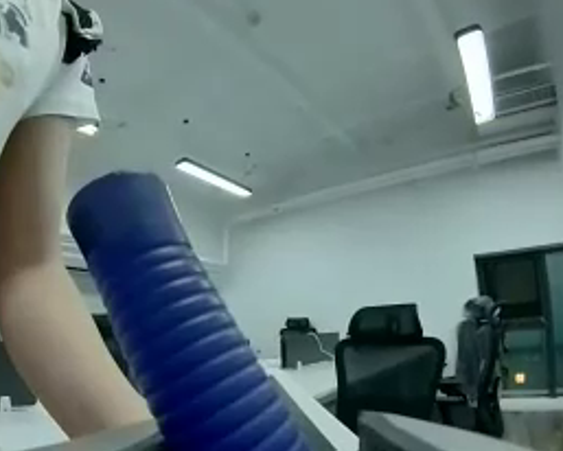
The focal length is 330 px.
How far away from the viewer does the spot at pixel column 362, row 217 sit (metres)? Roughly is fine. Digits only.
4.8
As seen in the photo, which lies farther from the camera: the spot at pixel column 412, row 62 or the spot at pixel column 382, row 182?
spot at pixel column 382, row 182
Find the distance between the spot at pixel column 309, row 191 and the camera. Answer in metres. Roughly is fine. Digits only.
5.3
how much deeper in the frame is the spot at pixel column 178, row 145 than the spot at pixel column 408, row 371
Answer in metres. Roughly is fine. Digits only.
3.3
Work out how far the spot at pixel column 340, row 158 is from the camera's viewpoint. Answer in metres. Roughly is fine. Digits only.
5.1
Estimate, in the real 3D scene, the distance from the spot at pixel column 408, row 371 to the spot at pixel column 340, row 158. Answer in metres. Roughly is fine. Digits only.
4.1
